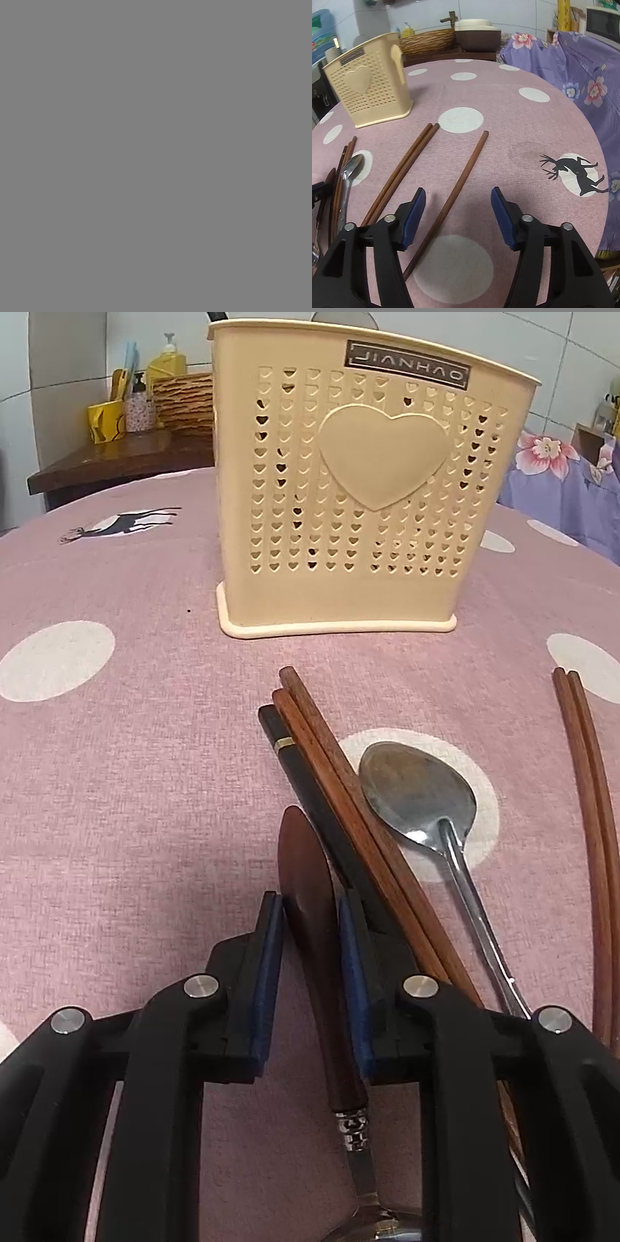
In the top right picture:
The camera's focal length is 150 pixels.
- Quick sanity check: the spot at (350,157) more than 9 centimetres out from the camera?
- Yes
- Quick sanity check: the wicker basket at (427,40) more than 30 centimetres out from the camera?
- Yes
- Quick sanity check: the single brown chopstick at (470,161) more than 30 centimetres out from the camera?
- No
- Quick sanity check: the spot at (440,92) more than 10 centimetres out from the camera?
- Yes
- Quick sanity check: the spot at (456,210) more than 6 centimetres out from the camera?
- Yes
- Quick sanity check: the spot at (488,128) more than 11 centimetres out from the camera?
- Yes
